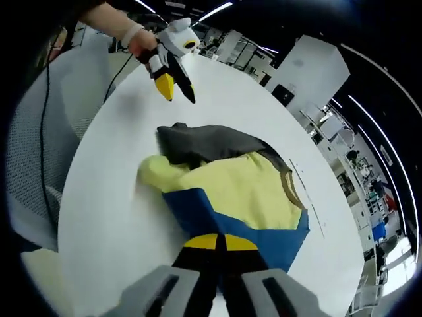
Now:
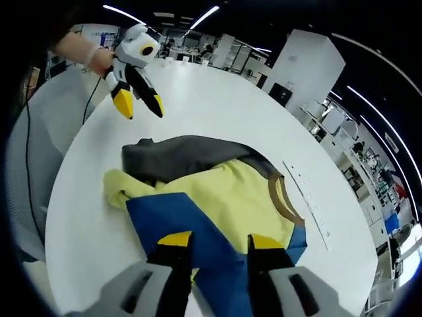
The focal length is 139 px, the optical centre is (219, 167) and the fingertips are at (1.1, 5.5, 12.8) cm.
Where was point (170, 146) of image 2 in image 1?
[206, 133]
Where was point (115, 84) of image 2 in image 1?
[159, 67]
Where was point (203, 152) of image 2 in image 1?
[232, 142]
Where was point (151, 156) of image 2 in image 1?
[194, 139]
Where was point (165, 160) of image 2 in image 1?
[205, 144]
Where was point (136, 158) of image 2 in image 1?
[178, 140]
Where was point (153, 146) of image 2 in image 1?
[191, 131]
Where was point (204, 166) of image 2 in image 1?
[233, 154]
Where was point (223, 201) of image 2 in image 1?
[250, 184]
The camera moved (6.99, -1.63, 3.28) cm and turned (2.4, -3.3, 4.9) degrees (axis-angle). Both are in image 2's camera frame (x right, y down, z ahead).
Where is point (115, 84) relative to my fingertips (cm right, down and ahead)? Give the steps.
Same point in image 1: (159, 67)
Lens distortion: too large to triangulate
Depth by eye ≈ 13.8 cm
Right of the camera ≈ -15.7 cm
Down from the camera ≈ -12.7 cm
From the fingertips = (right, down, depth) − fingertips = (-15.7, -12.7, 13.8) − (1.1, 5.5, 12.8) = (-16.8, -18.2, 1.0) cm
Is that point where the fingertips would close? no
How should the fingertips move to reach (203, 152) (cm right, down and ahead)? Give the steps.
Same point in image 1: (232, 142)
Lens distortion: small
Without the rotation = (232, 142) rotated by (-2.4, 3.3, -4.9) degrees = (238, 146)
Parallax in x = 238 − 203 = 35 px
Pixels from centre = 238 − 219 = 19 px
Depth = (focal length × move right − pixels from centre × move ahead) / parallax = (139 × 6.99 − 19 × 3.28) / 35 = (971.61 − 62.32) / 35 = 909.29 / 35 = 26.0 cm
Right of the camera = (x − centre x) × depth / focal length = (203 − 219) × 26.0 / 139 = -3.0 cm
Down from the camera = (y − centre y) × depth / focal length = (152 − 167) × 26.0 / 139 = -2.8 cm
From the fingertips = (right, down, depth) − fingertips = (-3.0, -2.8, 26.0) − (1.1, 5.5, 12.8) = (-4.1, -8.3, 13.2) cm
Is that point where the fingertips would close? no
